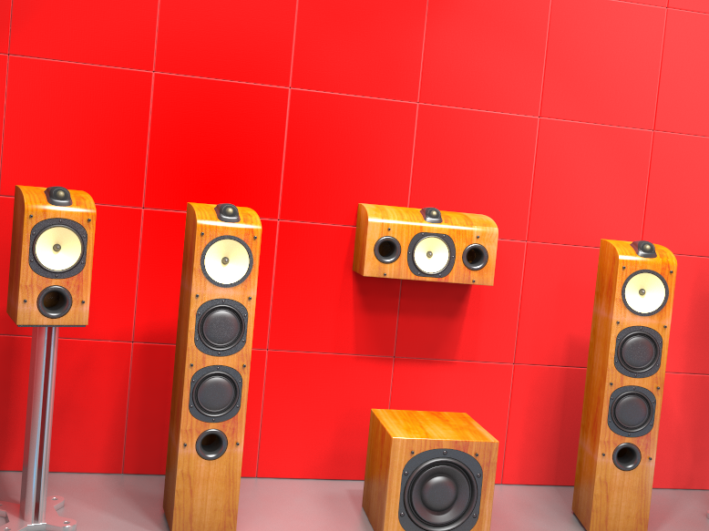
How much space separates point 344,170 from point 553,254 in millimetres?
923

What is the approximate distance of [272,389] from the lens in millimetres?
3120

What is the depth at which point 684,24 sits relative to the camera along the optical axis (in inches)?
129

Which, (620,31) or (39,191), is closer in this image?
(39,191)

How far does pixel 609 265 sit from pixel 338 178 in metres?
1.05

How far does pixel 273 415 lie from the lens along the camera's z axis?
3.13m

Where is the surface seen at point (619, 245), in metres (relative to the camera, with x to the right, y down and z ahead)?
(0.94, -0.07, 2.85)

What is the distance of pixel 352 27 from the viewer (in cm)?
305

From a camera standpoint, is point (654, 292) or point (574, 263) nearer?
point (654, 292)

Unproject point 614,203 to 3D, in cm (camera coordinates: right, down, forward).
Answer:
(107, -25, 330)

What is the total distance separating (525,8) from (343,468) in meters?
1.95

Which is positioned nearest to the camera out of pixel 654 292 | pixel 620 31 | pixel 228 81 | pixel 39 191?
pixel 39 191

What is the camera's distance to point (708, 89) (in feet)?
10.9

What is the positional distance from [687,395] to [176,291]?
217 centimetres

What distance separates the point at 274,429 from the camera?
10.3 ft

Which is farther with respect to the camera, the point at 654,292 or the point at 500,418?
the point at 500,418

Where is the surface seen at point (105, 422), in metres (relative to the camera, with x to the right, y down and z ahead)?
(-0.93, 0.58, 3.02)

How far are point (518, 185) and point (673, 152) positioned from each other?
69cm

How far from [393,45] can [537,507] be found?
6.07ft

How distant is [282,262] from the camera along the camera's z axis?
308 centimetres

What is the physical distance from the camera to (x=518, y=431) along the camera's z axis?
3312 millimetres

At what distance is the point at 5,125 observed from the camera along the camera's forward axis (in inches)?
113

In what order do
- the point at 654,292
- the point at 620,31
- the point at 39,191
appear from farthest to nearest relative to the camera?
the point at 620,31 > the point at 654,292 > the point at 39,191
